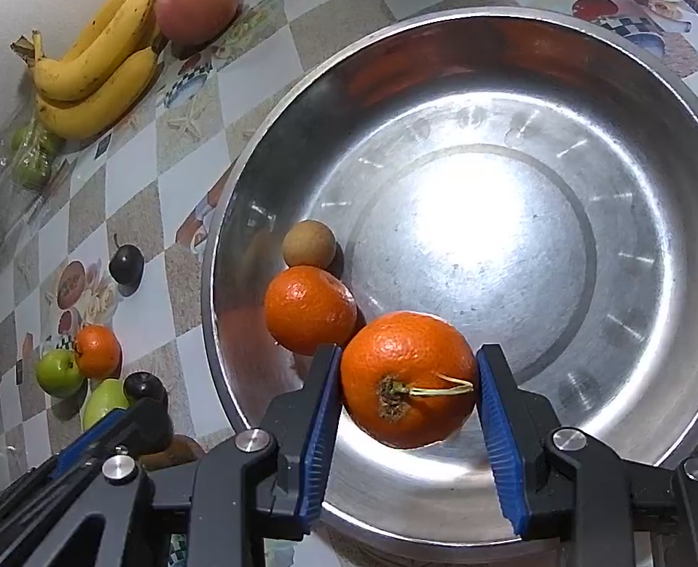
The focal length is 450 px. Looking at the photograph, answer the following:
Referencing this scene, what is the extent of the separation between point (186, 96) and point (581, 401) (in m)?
0.33

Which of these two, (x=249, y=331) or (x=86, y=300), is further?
(x=86, y=300)

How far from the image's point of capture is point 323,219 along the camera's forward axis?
22.6cm

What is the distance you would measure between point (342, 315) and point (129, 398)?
0.511 feet

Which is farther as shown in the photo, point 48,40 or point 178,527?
point 48,40

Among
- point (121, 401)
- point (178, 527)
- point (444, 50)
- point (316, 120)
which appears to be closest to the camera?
point (178, 527)

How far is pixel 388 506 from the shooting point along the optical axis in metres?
0.16

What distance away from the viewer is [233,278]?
0.21 m

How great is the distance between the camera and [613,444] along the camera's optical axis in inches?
5.32

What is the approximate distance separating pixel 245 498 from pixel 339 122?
195 millimetres

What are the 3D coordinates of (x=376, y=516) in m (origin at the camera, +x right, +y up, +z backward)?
(0.008, -0.089, -0.153)

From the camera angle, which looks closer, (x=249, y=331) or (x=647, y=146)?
(x=647, y=146)

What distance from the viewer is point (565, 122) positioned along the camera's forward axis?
17.7 centimetres

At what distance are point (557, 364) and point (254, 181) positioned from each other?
16.5cm

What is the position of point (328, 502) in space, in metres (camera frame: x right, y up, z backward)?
(-0.010, -0.085, -0.160)

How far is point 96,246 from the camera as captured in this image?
0.33 metres

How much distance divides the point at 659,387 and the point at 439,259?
108 millimetres

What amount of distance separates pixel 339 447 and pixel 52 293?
325 mm

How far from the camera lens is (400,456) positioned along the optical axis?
0.18 m

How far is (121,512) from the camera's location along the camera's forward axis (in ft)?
0.20

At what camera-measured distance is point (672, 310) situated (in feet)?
0.46

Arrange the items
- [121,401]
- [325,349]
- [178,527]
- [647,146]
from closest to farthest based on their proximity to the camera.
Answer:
[178,527] < [325,349] < [647,146] < [121,401]

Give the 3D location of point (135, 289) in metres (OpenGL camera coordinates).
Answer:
(-0.150, -0.007, -0.288)
